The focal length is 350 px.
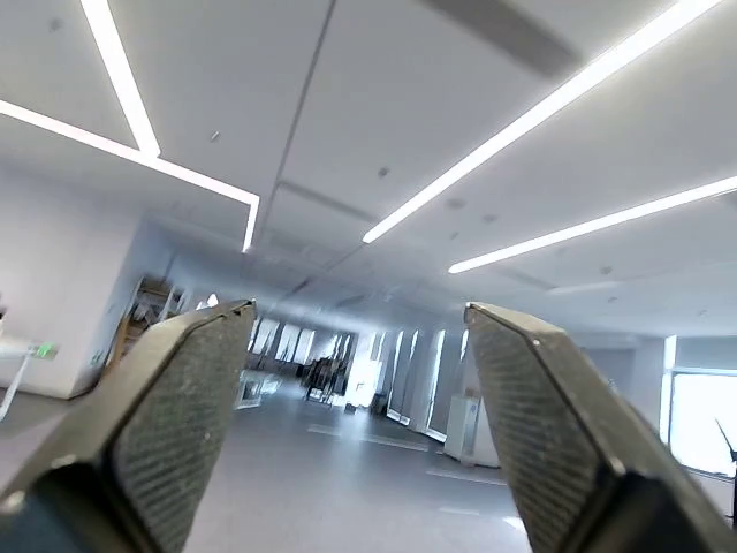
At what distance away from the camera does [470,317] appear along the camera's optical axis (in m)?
0.10

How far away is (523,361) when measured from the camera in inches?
2.67

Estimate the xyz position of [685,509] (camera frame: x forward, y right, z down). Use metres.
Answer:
(0.042, 0.039, 0.026)

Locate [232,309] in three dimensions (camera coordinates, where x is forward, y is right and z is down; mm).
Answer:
(86, -33, 4)

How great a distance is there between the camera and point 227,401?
0.08m

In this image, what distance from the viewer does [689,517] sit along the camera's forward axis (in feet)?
0.14

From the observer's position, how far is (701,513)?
0.04m

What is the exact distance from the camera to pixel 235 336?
8.8 centimetres

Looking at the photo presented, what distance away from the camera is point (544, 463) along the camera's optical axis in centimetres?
6.1

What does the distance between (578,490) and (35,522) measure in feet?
0.24

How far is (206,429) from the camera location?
7.5cm

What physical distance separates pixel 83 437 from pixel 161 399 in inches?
0.47

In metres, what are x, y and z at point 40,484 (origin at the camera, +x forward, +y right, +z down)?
(0.043, -0.041, 0.024)

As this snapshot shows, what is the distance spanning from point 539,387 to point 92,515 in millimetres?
72

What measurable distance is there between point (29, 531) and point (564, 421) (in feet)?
0.25

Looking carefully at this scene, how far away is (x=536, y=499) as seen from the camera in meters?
0.06
